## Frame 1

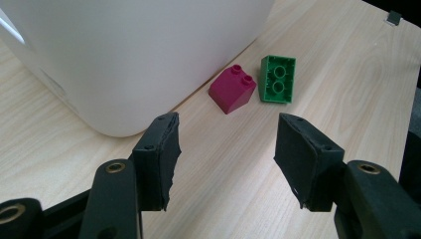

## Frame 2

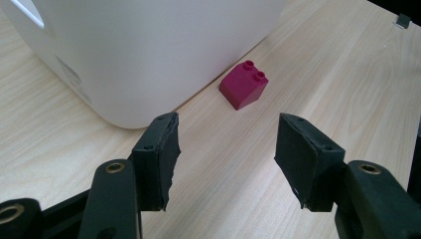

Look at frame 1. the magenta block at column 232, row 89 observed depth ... 0.21 metres
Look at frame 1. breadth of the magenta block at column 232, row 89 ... 0.04 metres
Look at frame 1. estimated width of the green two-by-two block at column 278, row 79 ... 0.04 metres
